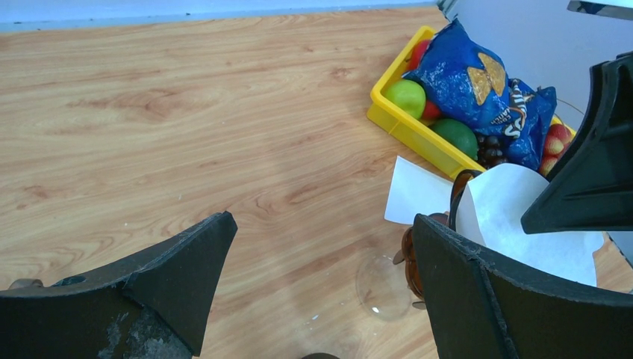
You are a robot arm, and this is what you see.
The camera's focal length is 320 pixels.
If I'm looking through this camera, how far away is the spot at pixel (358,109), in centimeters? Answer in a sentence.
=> The depth of the spot at pixel (358,109) is 55.0 centimeters.
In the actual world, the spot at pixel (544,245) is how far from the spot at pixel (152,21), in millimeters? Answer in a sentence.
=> The 3D distance between the spot at pixel (544,245) and the spot at pixel (152,21) comes to 584 millimeters.
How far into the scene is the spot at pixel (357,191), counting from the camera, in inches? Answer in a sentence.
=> The spot at pixel (357,191) lies at roughly 18.8 inches from the camera.
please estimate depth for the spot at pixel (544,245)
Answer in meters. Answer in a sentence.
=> The range from the camera to the spot at pixel (544,245) is 0.217 meters.
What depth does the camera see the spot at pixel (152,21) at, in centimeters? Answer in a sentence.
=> The camera is separated from the spot at pixel (152,21) by 50.1 centimeters.
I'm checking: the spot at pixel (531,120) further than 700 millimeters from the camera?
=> no
